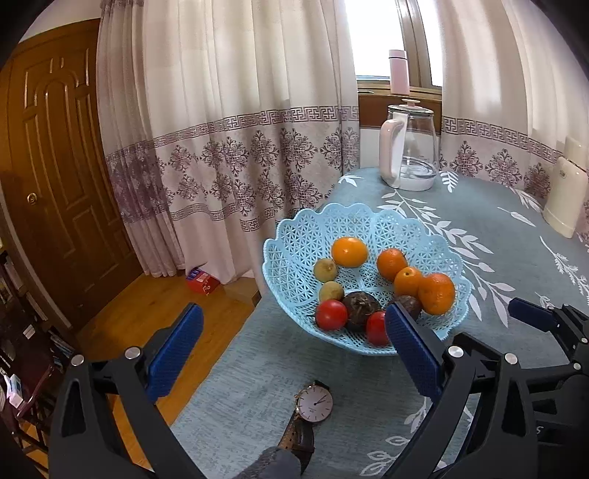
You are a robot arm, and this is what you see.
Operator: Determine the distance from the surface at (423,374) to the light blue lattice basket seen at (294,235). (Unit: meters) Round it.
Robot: 0.22 metres
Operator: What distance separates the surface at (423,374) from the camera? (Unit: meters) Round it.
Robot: 0.06 metres
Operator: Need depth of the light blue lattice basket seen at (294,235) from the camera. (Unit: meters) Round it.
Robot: 0.27 metres
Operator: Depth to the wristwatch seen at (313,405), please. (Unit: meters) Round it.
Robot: 0.14 metres
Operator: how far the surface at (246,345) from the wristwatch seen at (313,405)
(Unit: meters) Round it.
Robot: 0.09 metres
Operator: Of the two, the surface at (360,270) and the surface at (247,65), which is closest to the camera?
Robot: The surface at (360,270)
